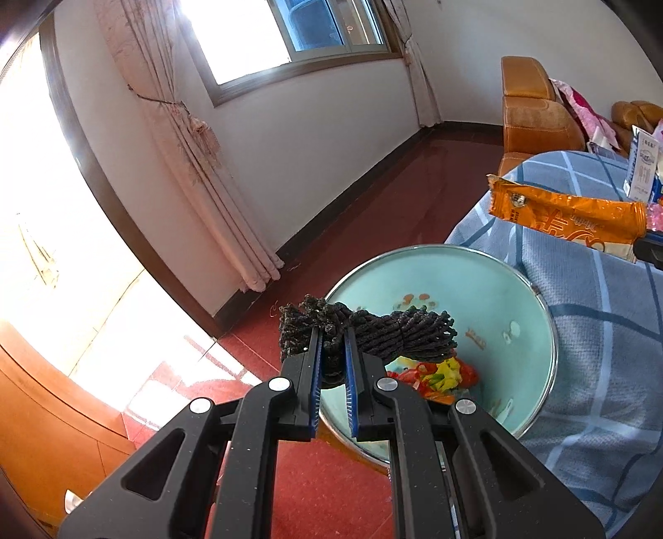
Measured from the camera, the surface at [376, 163] is 1707mm away.
The direct distance between the surface at [212, 219] and the surface at [503, 162] works out to 1117mm.
The surface at [526, 285] lies at roughly 186mm from the camera.
